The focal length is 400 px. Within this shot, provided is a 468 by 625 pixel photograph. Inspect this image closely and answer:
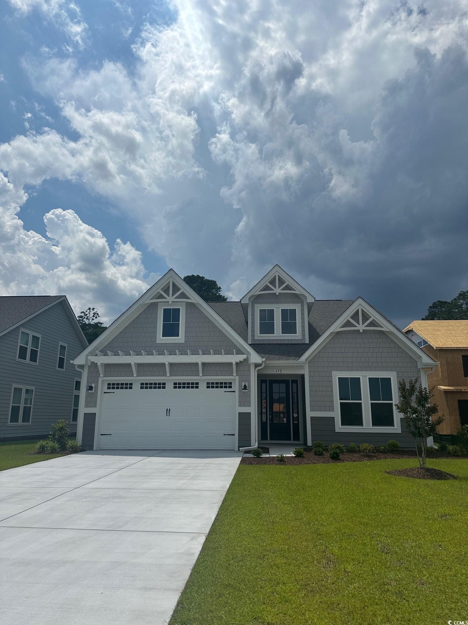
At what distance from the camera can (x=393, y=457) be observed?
42.1ft

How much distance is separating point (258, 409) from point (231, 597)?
13647 mm

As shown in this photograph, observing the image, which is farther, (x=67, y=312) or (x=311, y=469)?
(x=67, y=312)

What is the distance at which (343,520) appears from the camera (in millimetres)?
5883

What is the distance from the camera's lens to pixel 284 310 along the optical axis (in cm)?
1738

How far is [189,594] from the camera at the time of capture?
12.5 ft

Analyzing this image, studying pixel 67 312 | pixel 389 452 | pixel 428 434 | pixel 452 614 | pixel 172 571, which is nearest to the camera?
pixel 452 614

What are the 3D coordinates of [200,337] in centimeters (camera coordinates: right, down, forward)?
(-131, 95, 1564)

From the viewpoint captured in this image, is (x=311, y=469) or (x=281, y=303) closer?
(x=311, y=469)

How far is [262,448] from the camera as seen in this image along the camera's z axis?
47.3ft

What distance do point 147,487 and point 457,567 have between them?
594 centimetres

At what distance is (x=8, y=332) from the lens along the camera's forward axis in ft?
64.9

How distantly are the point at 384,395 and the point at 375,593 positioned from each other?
11998mm

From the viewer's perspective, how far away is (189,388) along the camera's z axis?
15.1 meters

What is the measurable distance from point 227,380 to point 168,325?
3.23 metres

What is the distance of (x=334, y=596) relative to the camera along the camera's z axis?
367cm

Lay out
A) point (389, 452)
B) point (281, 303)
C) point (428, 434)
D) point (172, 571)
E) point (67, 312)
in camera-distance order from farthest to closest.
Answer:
point (67, 312)
point (281, 303)
point (389, 452)
point (428, 434)
point (172, 571)

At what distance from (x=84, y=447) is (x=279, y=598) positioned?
42.6ft

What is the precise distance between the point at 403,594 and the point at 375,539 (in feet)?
4.62

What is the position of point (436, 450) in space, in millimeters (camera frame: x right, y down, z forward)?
(7176, 4888, 14305)

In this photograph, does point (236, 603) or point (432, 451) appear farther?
point (432, 451)

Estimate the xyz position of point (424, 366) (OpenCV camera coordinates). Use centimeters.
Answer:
(698, 199, 1481)

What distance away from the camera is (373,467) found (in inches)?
427
